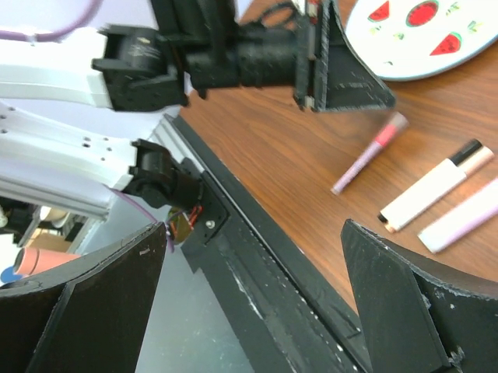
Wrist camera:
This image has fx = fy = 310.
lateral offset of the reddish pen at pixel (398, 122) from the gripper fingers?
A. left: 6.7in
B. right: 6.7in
B.
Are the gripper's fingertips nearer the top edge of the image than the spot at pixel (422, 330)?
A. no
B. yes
B.
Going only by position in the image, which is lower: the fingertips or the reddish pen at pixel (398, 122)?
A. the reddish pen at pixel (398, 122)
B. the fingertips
B.
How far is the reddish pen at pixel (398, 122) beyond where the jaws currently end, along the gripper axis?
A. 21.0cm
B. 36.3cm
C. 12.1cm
A.
